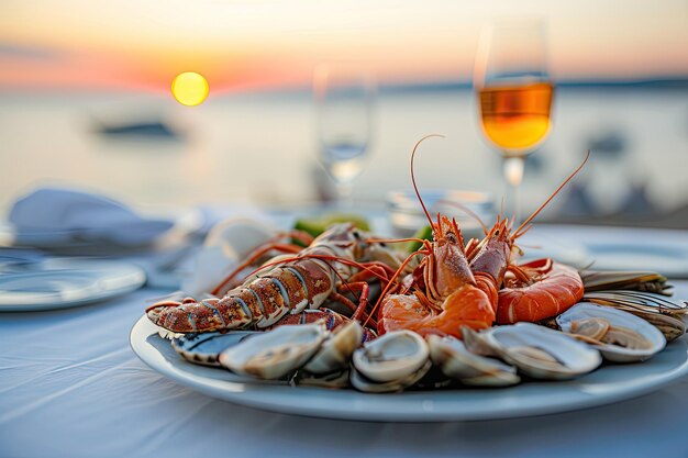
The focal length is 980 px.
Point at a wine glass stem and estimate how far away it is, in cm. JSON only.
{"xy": [514, 185], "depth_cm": 97.3}
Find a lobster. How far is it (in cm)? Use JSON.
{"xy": [287, 287], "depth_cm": 73.0}
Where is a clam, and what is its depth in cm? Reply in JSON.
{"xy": [542, 352], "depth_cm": 58.4}
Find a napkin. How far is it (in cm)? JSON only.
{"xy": [81, 219], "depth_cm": 98.2}
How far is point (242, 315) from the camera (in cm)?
68.7
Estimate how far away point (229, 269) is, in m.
0.811
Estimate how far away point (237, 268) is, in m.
0.805
